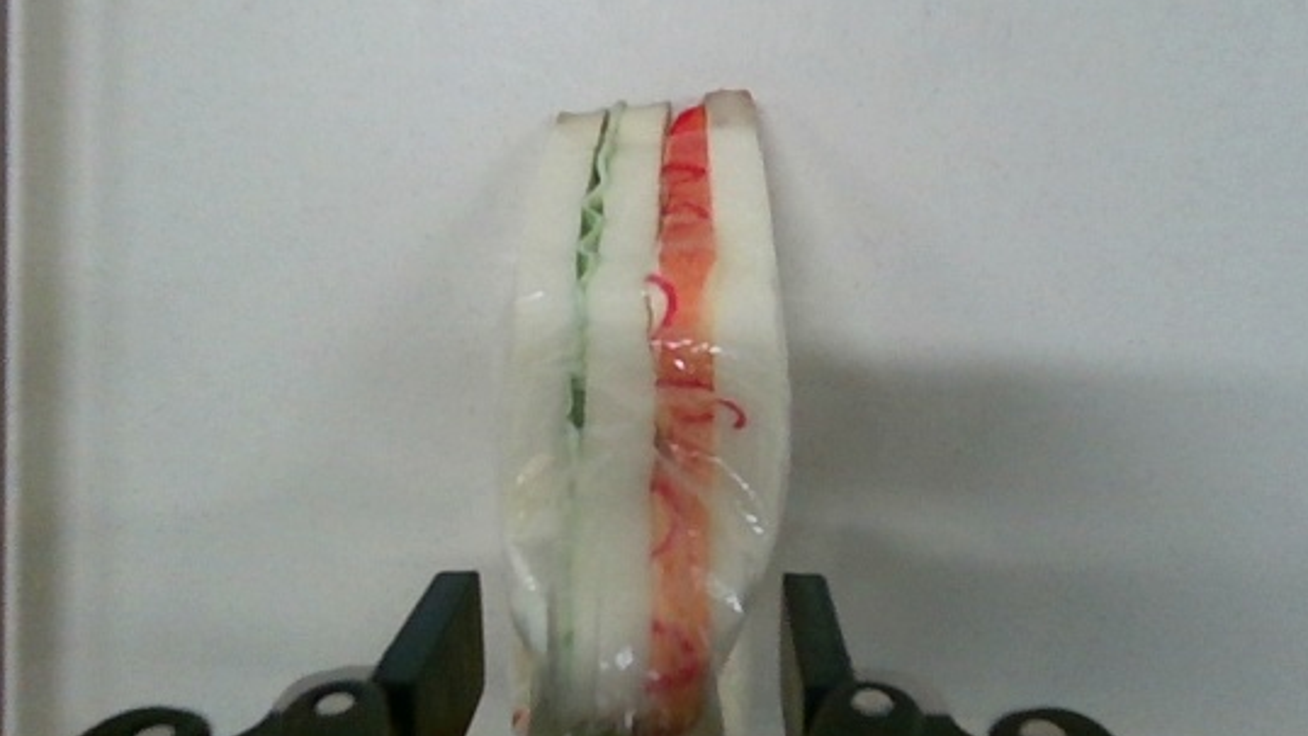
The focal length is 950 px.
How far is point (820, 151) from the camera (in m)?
0.223
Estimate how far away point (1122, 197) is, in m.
0.225
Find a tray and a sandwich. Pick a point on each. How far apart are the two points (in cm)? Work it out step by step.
Tray: pixel (1139, 205), depth ≈ 22.5 cm
Sandwich: pixel (652, 426), depth ≈ 15.2 cm
Gap across the image ≈ 12.1 cm
Depth gap = 22.5 - 15.2 = 7.3 cm
Total distance = sqrt(gap across the image^2 + depth gap^2) = sqrt(12.1^2 + 7.3^2) = 14.1 cm
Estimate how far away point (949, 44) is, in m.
0.220
